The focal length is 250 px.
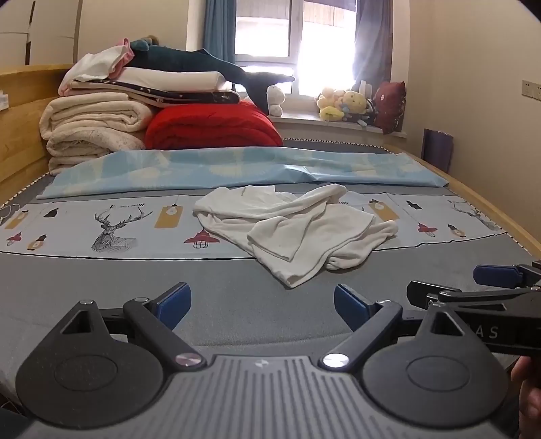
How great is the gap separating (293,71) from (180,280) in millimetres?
2285

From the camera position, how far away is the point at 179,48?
1.149 meters

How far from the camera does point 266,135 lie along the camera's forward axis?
982mm

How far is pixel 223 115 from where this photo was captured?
0.906 m

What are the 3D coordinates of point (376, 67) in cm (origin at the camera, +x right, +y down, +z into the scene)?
(94.4, -134.3, 165.2)

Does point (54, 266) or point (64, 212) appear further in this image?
point (64, 212)

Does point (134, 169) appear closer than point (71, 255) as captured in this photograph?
No

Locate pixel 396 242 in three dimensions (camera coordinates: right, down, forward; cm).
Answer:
(32.6, 3.8, 56.3)

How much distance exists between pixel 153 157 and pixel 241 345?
838 mm

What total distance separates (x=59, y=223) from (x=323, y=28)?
8.135 feet

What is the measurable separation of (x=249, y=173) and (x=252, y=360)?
848 millimetres

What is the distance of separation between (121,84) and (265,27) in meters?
1.688

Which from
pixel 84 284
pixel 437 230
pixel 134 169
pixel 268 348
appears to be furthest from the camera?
pixel 134 169

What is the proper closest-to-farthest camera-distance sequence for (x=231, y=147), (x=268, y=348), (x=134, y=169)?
(x=268, y=348), (x=134, y=169), (x=231, y=147)

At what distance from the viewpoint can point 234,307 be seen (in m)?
0.386

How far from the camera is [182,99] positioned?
0.948 meters

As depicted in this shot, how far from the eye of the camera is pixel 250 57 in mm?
1941

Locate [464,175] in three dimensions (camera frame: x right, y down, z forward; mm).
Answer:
(1245, -318, 1179)

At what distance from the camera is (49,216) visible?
1.969 ft

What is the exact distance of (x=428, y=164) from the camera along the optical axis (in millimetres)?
1143

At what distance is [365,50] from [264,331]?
7.524 ft

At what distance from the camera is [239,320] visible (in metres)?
0.362

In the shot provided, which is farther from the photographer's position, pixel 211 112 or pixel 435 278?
pixel 211 112
